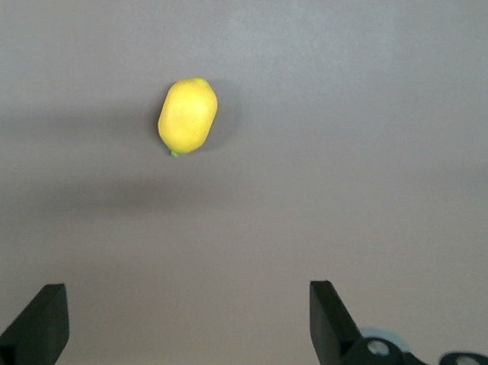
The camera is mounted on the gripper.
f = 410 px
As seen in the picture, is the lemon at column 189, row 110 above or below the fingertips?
In the picture, the lemon at column 189, row 110 is above the fingertips.
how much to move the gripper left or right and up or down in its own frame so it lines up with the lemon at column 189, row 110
Go 1.6 centimetres left and 5.7 centimetres up.
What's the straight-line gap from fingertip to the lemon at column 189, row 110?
I estimate 29.3 centimetres.
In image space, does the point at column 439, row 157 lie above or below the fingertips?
The point at column 439, row 157 appears above the fingertips in the camera image.
